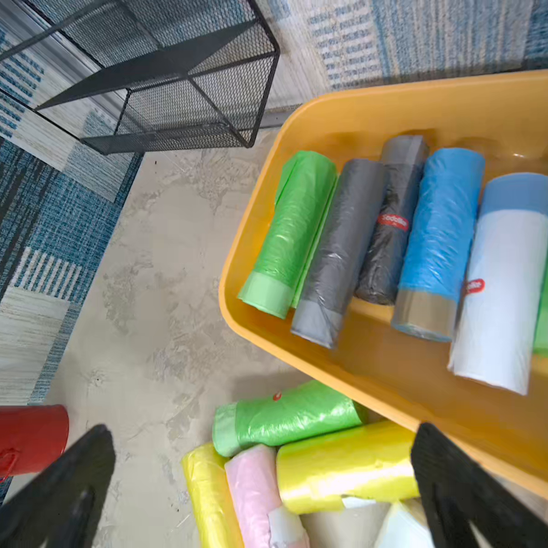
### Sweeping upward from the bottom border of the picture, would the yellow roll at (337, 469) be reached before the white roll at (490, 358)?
yes

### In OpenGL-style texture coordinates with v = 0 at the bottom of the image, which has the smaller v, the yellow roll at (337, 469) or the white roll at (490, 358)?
the yellow roll

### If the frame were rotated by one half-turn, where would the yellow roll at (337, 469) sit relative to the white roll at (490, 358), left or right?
right

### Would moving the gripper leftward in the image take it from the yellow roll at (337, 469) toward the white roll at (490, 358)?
no

